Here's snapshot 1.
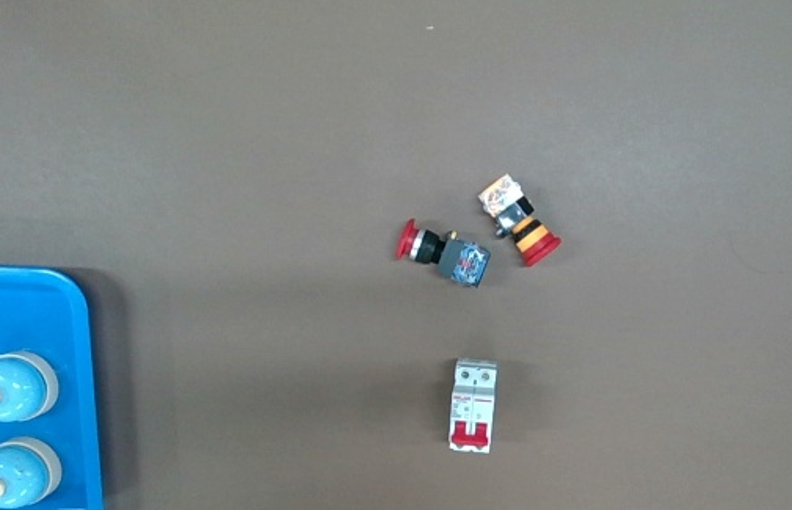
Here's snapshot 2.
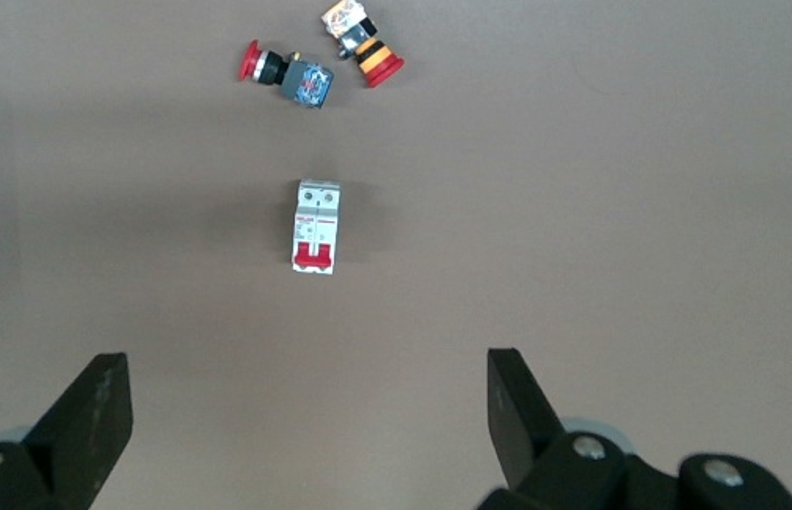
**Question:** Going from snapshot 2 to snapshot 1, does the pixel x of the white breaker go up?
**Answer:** yes

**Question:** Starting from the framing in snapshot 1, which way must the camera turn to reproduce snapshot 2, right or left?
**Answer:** right

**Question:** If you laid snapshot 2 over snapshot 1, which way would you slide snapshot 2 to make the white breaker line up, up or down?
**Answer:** down

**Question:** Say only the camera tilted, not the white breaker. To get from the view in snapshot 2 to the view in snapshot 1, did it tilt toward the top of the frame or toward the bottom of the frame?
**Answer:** toward the top of the frame

